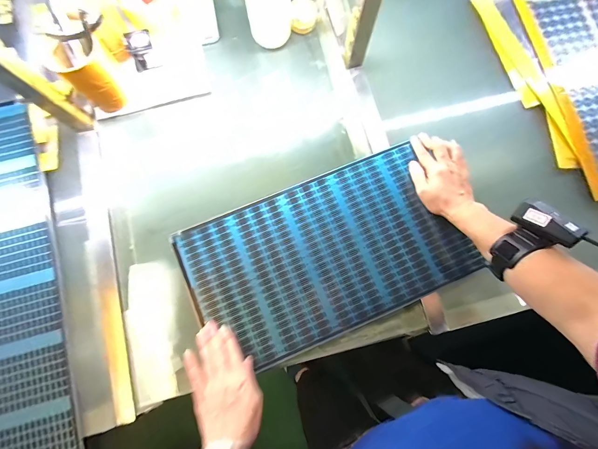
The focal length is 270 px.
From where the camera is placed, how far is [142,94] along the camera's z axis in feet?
1.663

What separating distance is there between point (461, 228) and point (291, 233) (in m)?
0.271

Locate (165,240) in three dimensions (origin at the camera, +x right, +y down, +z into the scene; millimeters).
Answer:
(-232, 27, 465)

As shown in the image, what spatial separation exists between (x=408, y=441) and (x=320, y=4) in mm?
711

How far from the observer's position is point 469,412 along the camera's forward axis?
21.9 centimetres

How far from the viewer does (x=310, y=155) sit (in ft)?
1.581

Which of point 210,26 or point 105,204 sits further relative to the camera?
point 210,26

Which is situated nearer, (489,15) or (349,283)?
(349,283)

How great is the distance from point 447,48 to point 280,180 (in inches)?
20.12

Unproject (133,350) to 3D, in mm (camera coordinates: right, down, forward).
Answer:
(-264, 200, 427)

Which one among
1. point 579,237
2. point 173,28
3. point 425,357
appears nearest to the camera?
point 579,237

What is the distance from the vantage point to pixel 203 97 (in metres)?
0.517

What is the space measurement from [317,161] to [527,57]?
18.42 inches

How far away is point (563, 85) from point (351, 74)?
40.5 centimetres

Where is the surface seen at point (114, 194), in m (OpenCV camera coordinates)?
(-0.321, -0.052, 0.466)

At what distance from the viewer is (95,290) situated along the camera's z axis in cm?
44.0

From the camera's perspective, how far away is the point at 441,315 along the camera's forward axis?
43.7 cm

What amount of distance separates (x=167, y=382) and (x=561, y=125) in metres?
0.828

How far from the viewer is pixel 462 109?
639 millimetres

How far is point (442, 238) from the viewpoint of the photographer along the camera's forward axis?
463mm

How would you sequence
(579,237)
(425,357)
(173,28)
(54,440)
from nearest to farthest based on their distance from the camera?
(579,237)
(54,440)
(173,28)
(425,357)

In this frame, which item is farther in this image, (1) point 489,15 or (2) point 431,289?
(1) point 489,15

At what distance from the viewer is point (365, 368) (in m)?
0.807
